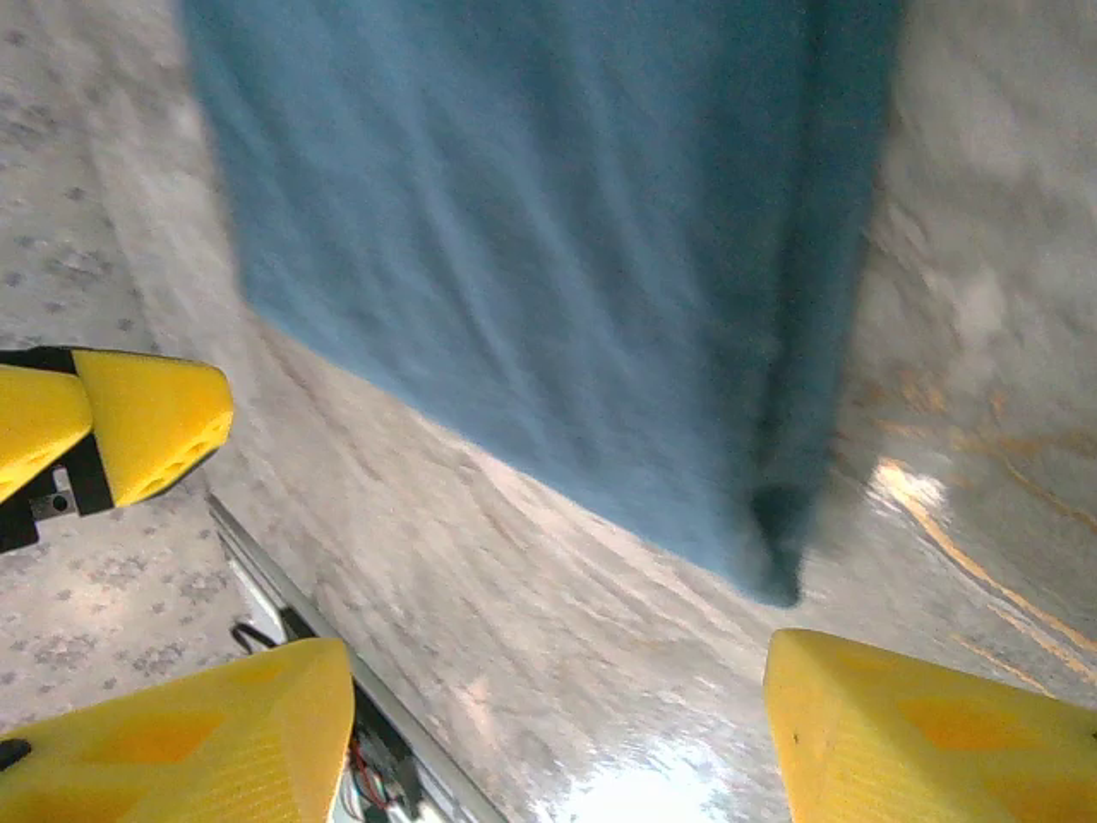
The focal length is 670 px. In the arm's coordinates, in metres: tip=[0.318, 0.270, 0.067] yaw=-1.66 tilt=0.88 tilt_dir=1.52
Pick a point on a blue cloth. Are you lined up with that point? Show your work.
Blue cloth: pixel (569, 222)
Going straight down, the gripper lands at: (706, 564)
Error right in the picture: about -0.031 m
Error up in the picture: about 0.052 m
Picture right, in the arm's axes = (cos(yaw), sin(yaw)) = (cos(-1.66), sin(-1.66)) = (-0.089, -0.996)
Picture up, in the arm's axes = (-sin(yaw), cos(yaw)) = (0.996, -0.089)
Move = error right * picture right + error up * picture up = -0.031 * (-0.089, -0.996) + 0.052 * (0.996, -0.089) = (0.055, 0.026) m
Goal = tip + move = (0.318, 0.270) + (0.055, 0.026) = (0.373, 0.296) m
Length of the move = sqrt(0.055^2 + 0.026^2) = 0.061 m
Lined up (within 0.02 m)? 0.061 >= 0.02, so no
